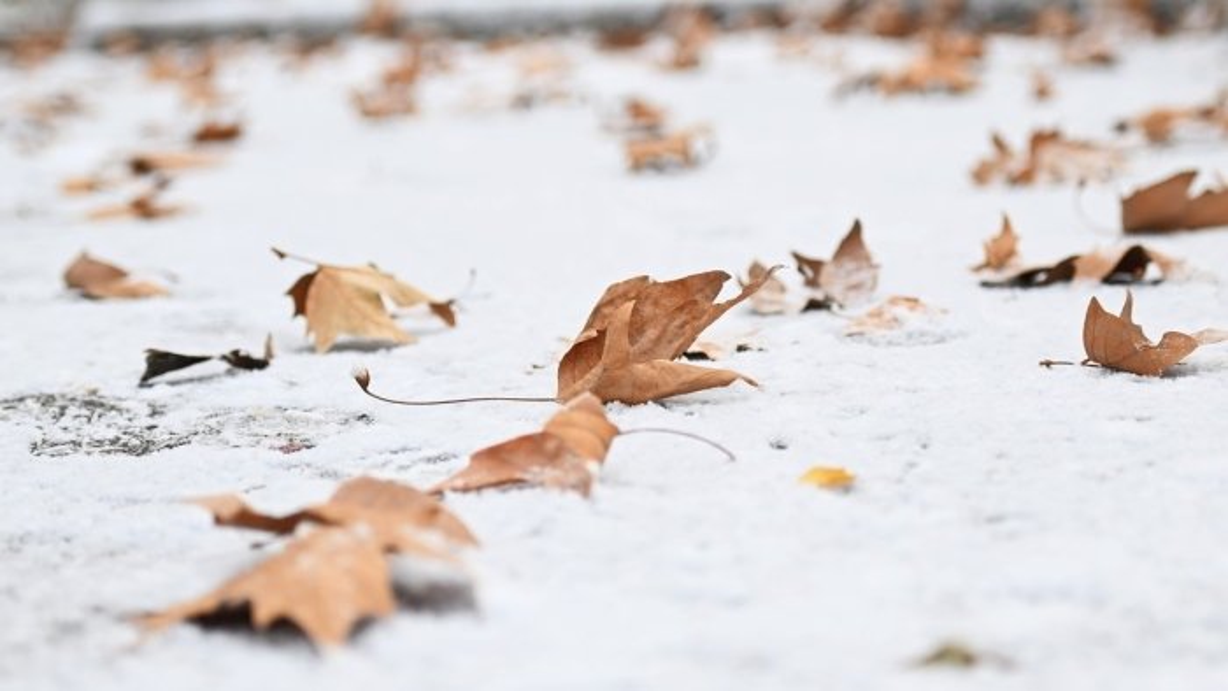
### Which of the two, the dry leaf seen at (x=362, y=512) or the leaf stem seen at (x=365, y=386), is further from the camera?
leaf stem

### Distance of the pale beige leaf seen at (x=304, y=588) from the lens? Give it in cm. Just the number.
85.9

### Could you tell me how long the leaf stem seen at (x=365, y=386) is in the real world? Give it in cm. Just the number.
12.0

### How far is the dry leaf seen at (x=362, y=512) away from the pale beige leaf seen at (x=304, y=588)? Give it in cm. Just the number.
7.3

